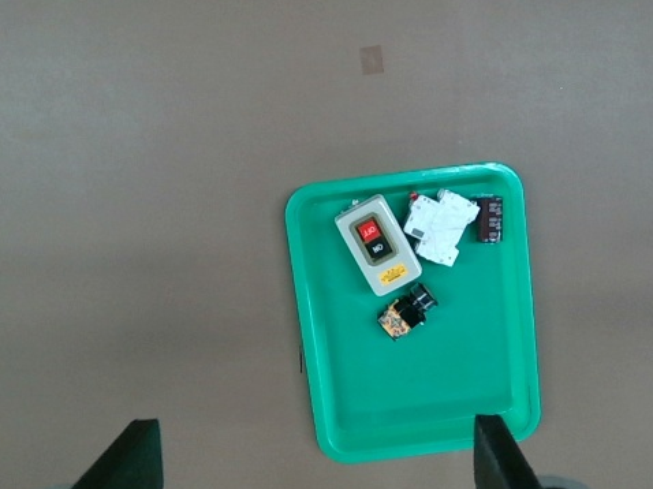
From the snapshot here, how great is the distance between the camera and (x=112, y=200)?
2.018 ft

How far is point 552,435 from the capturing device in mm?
644

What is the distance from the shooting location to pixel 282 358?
2.100 ft

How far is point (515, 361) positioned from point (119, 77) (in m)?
0.560

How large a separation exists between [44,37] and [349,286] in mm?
436

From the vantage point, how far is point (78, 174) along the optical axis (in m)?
0.611

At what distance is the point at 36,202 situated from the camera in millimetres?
619

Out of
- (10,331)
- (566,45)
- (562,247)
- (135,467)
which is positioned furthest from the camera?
(10,331)

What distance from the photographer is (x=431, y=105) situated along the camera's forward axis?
58.1 cm

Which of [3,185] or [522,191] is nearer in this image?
[522,191]

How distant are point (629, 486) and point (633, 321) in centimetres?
21.7

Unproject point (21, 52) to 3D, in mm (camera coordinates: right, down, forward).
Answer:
(-336, -212, 590)

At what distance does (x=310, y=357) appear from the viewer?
0.615 meters

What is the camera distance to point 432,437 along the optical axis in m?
0.634

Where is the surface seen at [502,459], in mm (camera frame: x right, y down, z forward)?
(41, 50, 122)

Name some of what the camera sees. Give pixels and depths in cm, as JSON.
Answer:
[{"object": "green tray", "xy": [377, 400], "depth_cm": 64.4}]

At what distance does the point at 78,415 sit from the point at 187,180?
12.63 inches

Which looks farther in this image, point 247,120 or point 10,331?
point 10,331
